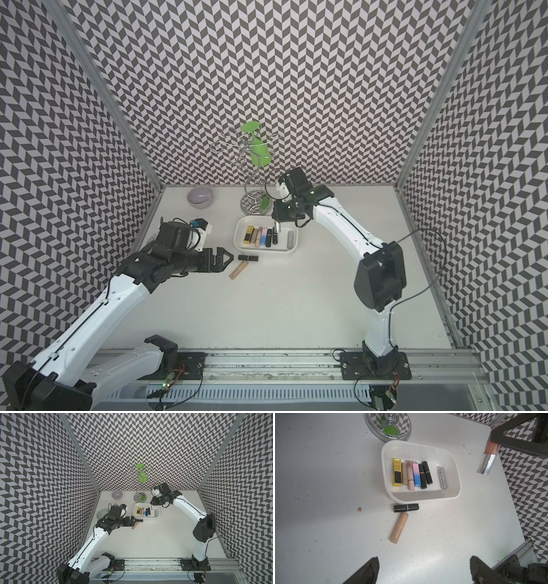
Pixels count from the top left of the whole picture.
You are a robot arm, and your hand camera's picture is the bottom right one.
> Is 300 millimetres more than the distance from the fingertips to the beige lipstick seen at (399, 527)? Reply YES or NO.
YES.
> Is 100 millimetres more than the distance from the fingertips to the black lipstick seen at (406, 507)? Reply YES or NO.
NO.
